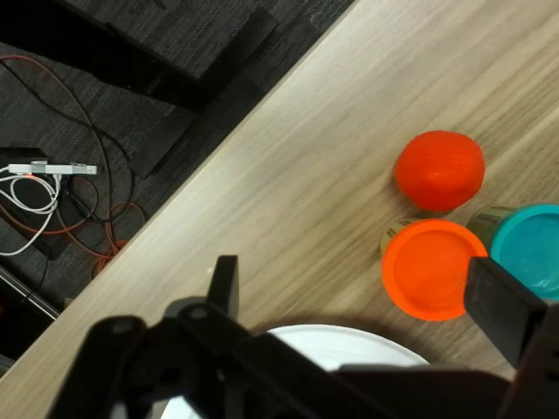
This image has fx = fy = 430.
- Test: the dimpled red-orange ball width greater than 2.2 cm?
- yep
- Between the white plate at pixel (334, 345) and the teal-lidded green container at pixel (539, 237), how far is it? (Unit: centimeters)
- about 12.6 cm
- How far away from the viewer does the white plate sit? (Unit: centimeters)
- about 25.9 cm
